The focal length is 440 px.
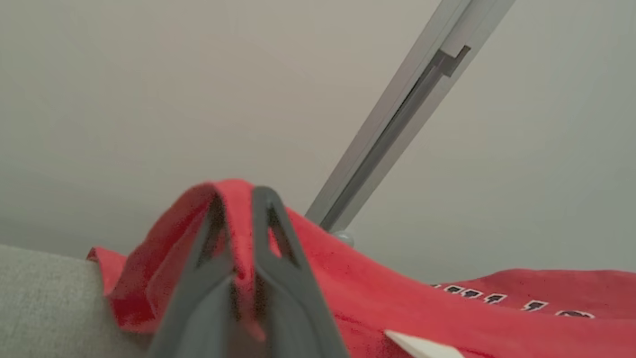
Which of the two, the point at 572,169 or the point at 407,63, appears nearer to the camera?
the point at 407,63

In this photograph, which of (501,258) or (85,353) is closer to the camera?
(85,353)

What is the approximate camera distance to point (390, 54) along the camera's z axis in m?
0.442

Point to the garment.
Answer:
(491, 348)

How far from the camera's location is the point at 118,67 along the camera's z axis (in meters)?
0.385

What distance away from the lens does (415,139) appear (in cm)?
50.9

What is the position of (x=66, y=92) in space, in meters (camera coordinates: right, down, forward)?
(-0.239, -0.083, 0.387)

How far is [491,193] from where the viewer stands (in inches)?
22.62

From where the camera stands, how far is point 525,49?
47.3 cm

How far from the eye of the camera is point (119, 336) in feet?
0.623

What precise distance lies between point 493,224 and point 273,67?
0.366 metres

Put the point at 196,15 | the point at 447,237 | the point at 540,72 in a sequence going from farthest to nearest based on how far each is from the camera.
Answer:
1. the point at 447,237
2. the point at 540,72
3. the point at 196,15

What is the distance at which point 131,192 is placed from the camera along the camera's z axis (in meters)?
0.462

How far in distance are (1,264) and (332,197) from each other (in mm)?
377

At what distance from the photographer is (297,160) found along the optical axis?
19.17 inches

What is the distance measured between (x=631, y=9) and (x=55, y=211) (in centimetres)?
63.7

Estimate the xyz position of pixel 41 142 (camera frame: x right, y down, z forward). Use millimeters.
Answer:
(-278, -37, 408)

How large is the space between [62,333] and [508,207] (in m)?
0.543
